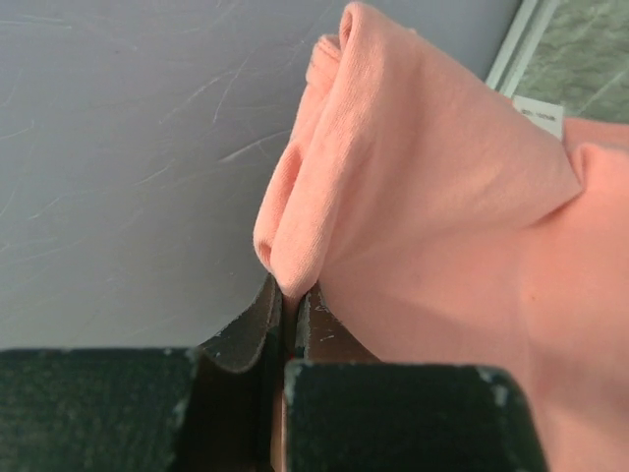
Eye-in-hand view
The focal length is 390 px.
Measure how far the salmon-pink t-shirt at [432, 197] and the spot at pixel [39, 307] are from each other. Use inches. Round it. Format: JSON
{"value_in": 8}
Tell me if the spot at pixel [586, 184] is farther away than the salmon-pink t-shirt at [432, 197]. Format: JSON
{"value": true}
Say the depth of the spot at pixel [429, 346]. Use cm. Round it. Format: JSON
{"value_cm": 15}
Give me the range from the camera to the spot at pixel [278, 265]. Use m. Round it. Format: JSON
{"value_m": 0.12}
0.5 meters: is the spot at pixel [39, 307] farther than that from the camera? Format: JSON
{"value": false}
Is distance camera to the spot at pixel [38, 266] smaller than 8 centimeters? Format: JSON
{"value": false}
